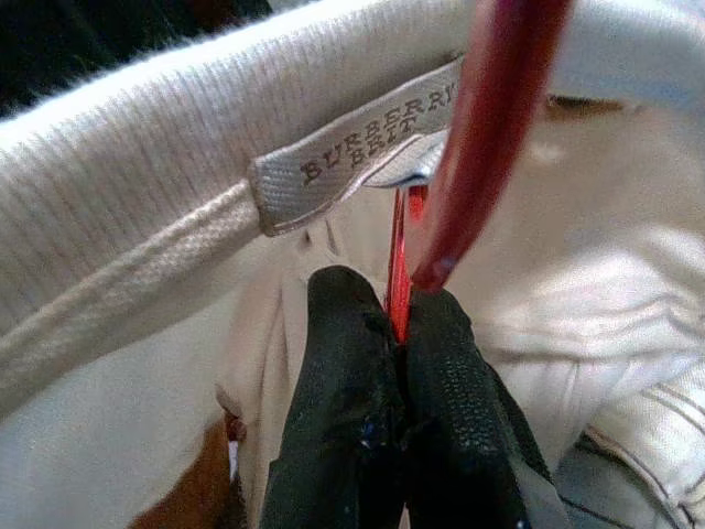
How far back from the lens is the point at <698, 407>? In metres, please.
0.15 m.
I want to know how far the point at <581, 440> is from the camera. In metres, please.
0.17 m.
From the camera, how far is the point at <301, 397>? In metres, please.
0.07 m.
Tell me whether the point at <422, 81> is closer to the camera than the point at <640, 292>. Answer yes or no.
Yes.
